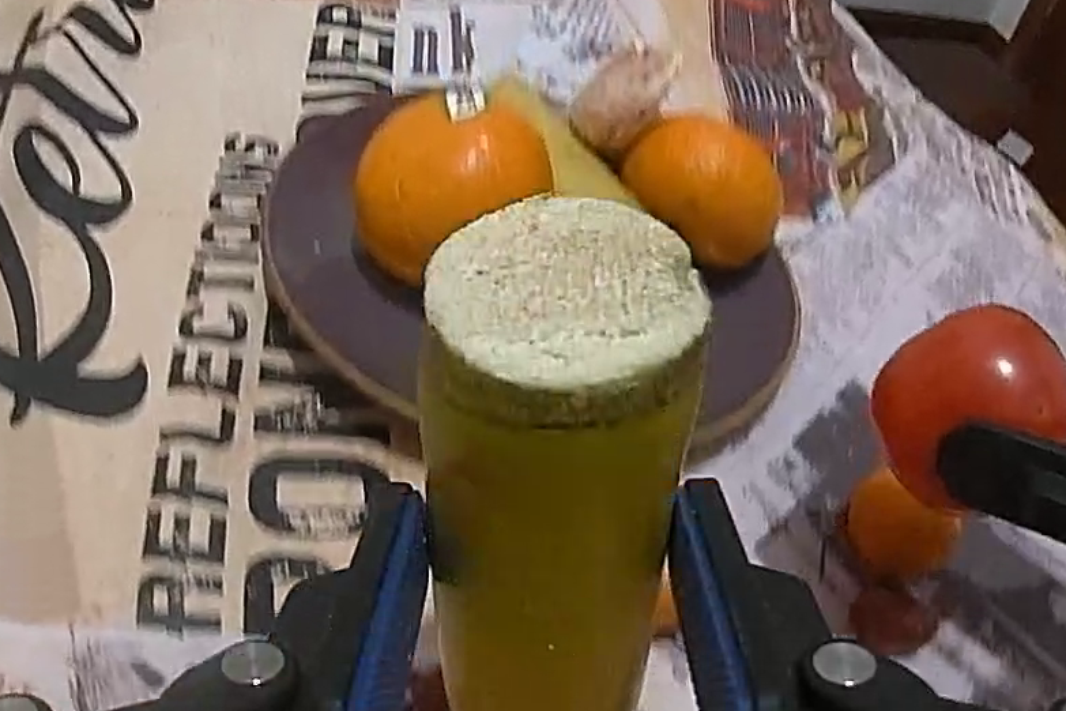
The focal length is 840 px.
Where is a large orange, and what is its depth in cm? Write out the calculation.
Location: (433, 165)
Edge pixels: (359, 232), (520, 116)
Size in pixels = √((520 - 359)² + (232 - 116)²) = 198 px
Physical size ≈ 6.3 cm
Distance from the camera = focal length · physical size / size in pixels = 840 · 6.3 / 198 = 26.7 cm
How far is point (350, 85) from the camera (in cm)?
36.5
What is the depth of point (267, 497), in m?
0.22
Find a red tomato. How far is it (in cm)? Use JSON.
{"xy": [986, 362], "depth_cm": 15.8}
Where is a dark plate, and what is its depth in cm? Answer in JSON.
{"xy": [358, 319], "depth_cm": 25.8}
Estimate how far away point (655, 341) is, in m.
0.09
